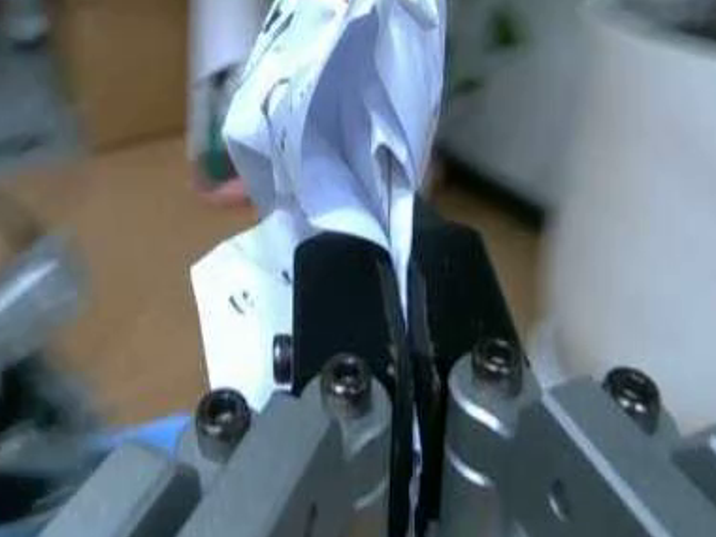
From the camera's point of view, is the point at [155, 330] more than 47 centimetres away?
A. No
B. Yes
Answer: B
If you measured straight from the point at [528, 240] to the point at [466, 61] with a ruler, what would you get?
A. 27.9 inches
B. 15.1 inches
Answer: B
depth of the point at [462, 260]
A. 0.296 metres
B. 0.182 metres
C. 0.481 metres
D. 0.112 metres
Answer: D
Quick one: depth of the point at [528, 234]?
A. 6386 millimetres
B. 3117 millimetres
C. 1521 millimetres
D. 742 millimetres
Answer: C
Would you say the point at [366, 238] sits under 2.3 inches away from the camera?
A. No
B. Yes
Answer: A
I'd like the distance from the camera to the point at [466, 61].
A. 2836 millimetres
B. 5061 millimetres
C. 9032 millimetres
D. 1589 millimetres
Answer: D
